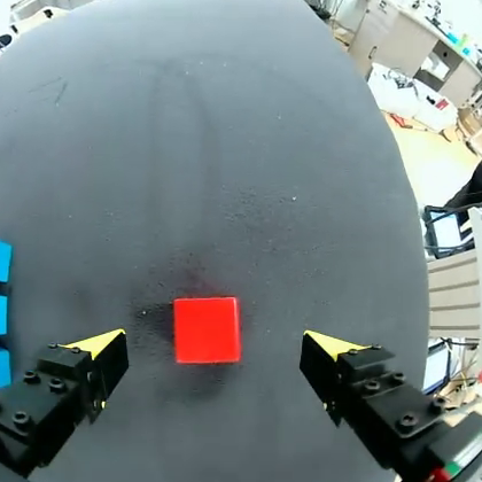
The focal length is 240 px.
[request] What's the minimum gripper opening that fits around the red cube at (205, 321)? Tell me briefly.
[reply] Maybe 3.0 centimetres.
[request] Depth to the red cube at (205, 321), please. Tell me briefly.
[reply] Close to 10.6 centimetres.
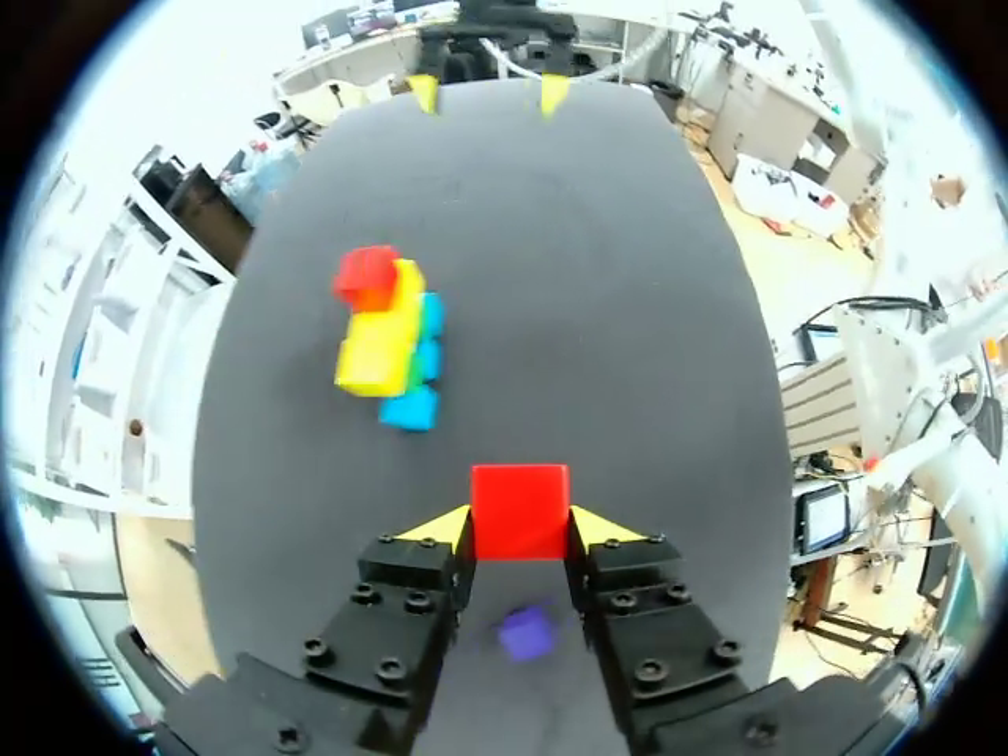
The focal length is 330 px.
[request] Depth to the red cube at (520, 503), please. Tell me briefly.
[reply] Close to 10.0 centimetres.
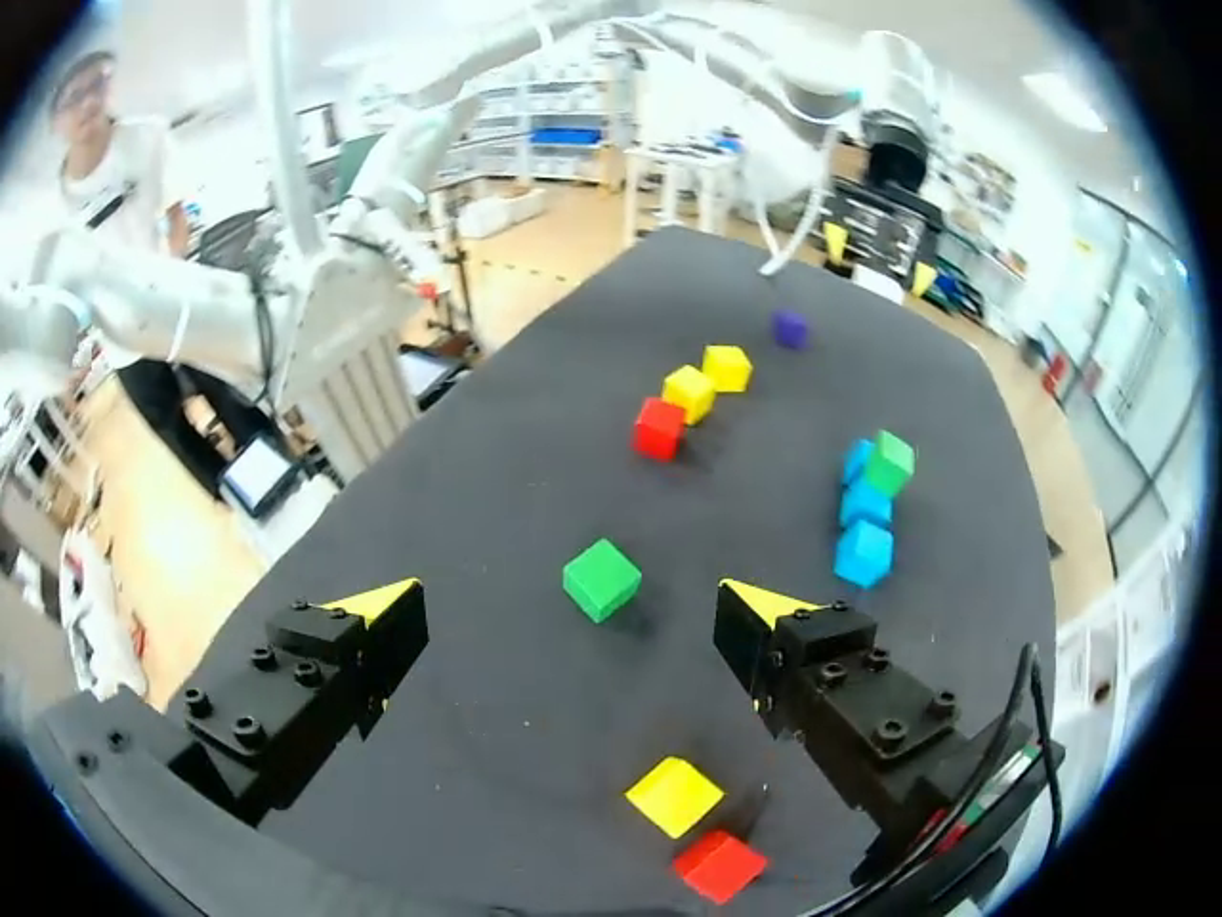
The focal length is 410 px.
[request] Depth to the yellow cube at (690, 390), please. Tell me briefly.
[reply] Close to 30.1 centimetres.
